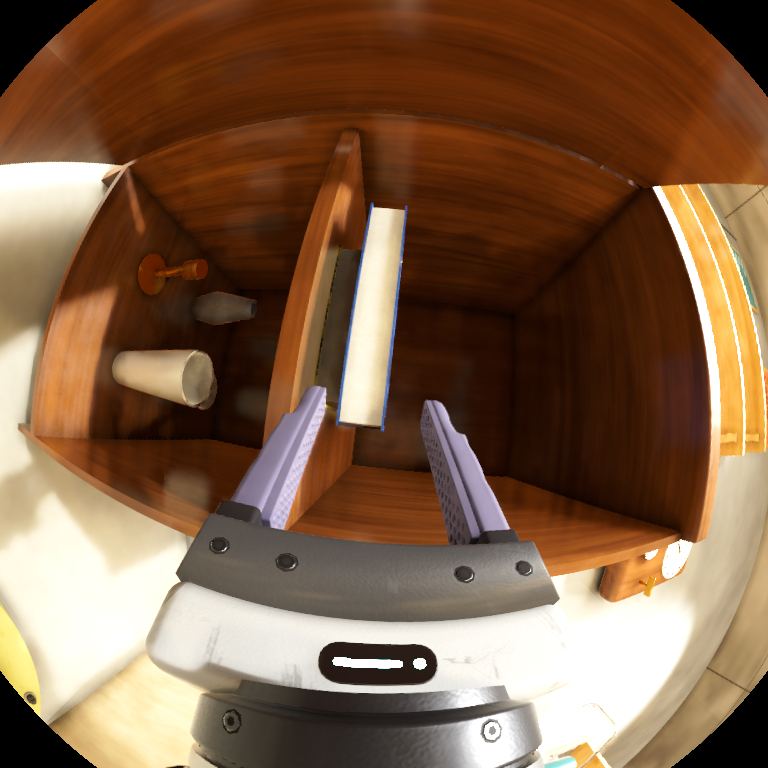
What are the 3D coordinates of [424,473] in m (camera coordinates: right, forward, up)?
(0.083, 0.567, -0.183)

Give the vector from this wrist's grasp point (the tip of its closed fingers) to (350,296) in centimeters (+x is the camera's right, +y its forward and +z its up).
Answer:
(-2.4, 7.7, 9.0)

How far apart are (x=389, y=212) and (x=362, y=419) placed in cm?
16.7

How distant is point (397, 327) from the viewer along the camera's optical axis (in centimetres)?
63.4

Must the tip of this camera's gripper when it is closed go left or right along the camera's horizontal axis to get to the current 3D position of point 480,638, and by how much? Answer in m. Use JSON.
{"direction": "right", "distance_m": 0.023}

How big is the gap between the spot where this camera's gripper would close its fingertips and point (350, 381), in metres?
0.03

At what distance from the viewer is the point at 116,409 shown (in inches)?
11.99

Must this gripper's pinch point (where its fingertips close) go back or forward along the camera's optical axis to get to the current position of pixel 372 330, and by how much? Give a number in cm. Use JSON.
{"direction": "forward", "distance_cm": 2.5}

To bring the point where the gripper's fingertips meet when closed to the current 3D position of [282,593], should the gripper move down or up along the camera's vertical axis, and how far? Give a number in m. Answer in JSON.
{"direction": "down", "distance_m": 0.025}

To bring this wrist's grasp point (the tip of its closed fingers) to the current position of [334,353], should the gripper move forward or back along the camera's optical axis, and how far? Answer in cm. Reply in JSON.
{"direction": "forward", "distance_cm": 6.9}

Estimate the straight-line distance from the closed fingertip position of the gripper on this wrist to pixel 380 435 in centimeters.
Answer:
44.0

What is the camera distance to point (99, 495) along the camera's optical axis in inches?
12.02

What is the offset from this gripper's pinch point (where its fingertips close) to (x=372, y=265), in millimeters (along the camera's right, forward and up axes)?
(-3, 33, 100)

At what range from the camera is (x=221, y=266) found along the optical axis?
1.758ft

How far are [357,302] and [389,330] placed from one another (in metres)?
0.03

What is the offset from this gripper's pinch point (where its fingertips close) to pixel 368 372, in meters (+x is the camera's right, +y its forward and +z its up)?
(-0.004, 0.020, 0.021)

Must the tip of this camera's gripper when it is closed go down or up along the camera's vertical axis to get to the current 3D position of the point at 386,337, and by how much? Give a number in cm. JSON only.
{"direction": "up", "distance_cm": 4.4}

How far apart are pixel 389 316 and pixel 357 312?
0.02m

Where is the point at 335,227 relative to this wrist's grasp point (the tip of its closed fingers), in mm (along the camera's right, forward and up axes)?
(-36, 55, 149)

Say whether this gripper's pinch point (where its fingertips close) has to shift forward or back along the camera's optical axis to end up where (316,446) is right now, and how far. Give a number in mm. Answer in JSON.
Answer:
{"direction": "forward", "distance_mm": 91}
